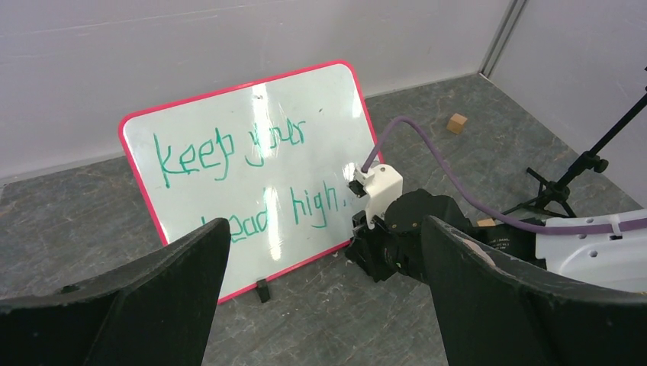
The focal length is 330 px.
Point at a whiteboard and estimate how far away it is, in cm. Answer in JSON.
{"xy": [243, 152], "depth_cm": 47.1}
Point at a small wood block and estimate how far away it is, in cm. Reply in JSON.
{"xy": [457, 121], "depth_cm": 72.1}
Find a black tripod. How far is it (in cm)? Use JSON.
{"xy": [553, 190], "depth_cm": 55.7}
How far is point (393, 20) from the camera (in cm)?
70.2
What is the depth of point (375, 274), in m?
0.441
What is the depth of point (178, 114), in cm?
44.1
